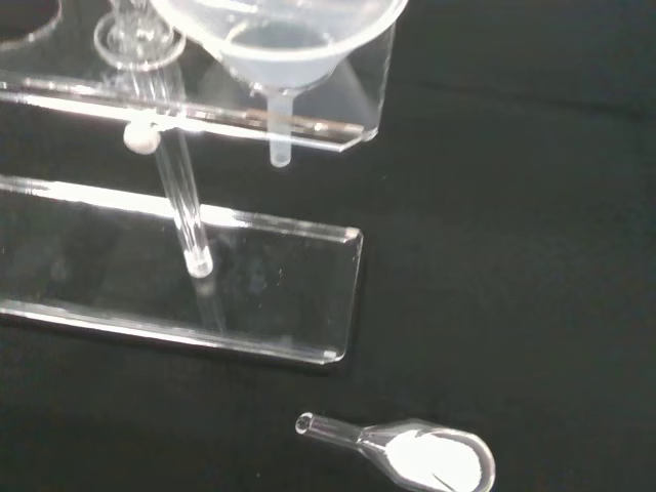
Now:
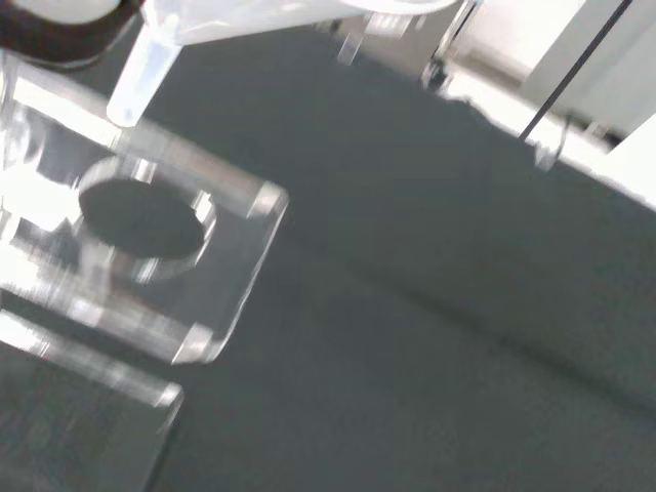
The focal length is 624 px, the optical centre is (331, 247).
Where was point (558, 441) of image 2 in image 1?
out of view
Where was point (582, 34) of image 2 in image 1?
out of view
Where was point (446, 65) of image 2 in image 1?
out of view
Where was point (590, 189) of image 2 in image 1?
out of view
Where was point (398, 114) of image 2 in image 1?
out of view
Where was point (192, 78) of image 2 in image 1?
out of view
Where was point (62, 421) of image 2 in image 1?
[273, 269]
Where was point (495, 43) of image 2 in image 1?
out of view
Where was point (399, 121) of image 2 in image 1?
out of view
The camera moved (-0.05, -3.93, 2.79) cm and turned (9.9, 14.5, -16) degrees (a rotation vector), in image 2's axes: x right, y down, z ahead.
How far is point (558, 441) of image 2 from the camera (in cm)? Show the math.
Match in image 1: out of view, so can't triangulate
Depth by eye ~ 49.6 cm
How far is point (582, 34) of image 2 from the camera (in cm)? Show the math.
Match in image 1: out of view, so can't triangulate
Depth by eye ~ 184.6 cm
